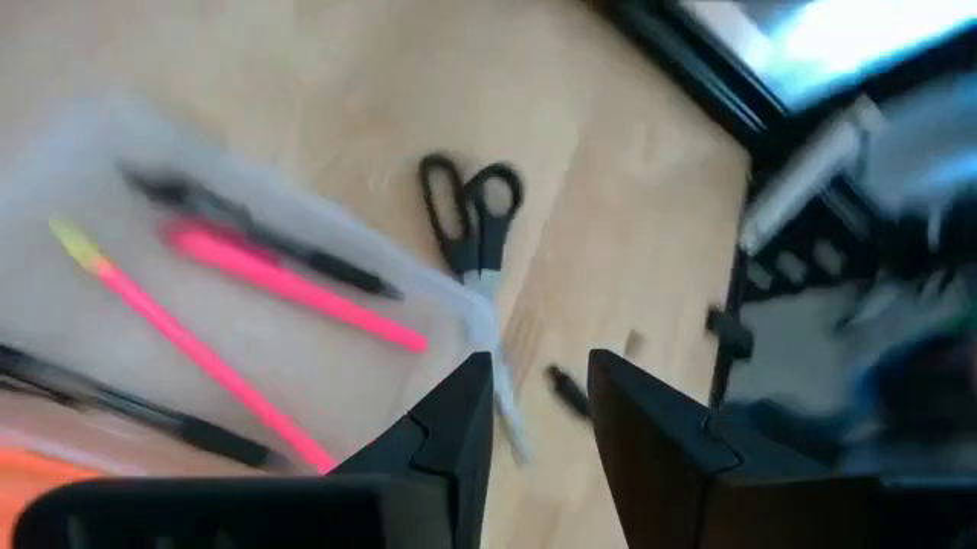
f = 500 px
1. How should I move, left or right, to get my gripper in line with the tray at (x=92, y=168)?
left
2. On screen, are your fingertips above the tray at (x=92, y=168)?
no
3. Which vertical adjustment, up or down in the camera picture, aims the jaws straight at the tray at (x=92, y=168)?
up
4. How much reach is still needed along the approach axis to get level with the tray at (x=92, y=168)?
~12.4 centimetres
